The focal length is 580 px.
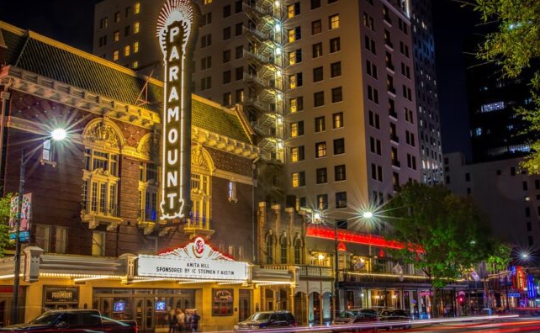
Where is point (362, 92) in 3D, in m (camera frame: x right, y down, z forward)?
(10.94, -8.84, 68.84)

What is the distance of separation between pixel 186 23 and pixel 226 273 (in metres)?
17.0

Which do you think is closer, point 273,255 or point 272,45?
point 273,255

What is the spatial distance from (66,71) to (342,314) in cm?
2455

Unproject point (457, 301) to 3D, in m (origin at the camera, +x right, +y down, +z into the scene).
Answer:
(25.28, 18.23, 78.00)

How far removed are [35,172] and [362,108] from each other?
43.8 meters

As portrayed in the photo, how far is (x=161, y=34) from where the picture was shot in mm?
40045

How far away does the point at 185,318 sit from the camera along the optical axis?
3539 centimetres

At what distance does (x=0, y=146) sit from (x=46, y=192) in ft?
11.6

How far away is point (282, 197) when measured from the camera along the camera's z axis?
70.5 meters

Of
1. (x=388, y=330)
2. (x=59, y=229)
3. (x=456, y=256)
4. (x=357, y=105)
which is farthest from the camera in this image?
(x=357, y=105)

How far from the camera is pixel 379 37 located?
2963 inches

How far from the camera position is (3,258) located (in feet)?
96.2

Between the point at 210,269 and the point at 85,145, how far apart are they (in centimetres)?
1113

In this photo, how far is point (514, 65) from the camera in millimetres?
14072

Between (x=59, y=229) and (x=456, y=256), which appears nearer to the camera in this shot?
(x=59, y=229)

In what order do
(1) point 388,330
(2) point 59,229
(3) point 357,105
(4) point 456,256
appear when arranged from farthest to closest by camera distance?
(3) point 357,105
(4) point 456,256
(1) point 388,330
(2) point 59,229

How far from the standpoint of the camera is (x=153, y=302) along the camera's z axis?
1508 inches

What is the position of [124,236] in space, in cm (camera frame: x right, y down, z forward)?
(-918, 444, 3666)

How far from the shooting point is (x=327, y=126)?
70.7m

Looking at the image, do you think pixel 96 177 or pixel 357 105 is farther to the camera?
pixel 357 105

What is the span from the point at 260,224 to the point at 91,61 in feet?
59.7

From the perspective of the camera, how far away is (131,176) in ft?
124
